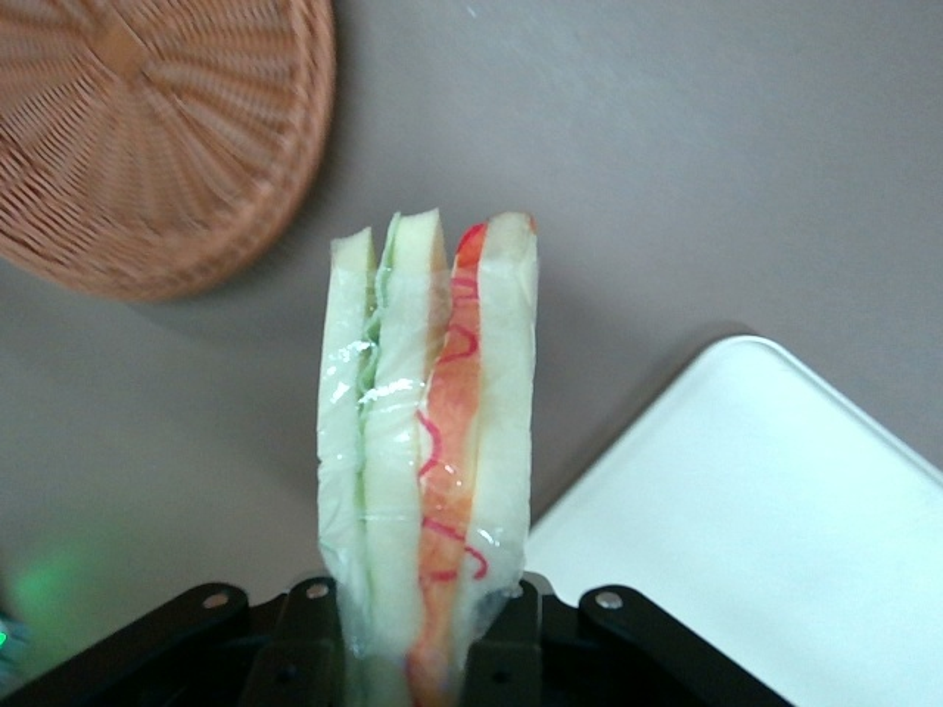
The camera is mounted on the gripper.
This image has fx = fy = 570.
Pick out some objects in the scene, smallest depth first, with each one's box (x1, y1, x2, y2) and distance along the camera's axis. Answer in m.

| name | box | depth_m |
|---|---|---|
| brown wicker basket | [0, 0, 334, 300] | 0.368 |
| white tray | [527, 336, 943, 707] | 0.410 |

